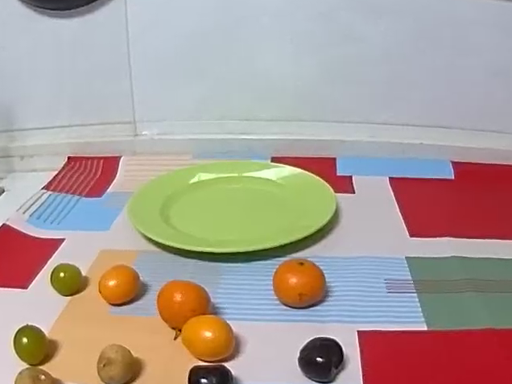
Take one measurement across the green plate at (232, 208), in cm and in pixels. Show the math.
Real size ≈ 22.4 cm
Edges: (125, 212), (337, 205)
Apparent size = √((337 - 125)² + (212 - 205)²) = 212 px
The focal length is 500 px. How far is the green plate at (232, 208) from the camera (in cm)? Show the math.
Distance from the camera = focal length · real size / apparent size = 500 · 22.4 / 212 = 52.8 cm
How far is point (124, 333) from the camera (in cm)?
36.7
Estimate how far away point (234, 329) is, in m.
0.37
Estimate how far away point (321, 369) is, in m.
0.32
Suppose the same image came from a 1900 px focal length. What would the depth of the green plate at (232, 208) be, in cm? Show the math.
Distance from the camera = focal length · real size / apparent size = 1900 · 22.4 / 212 = 200.8 cm
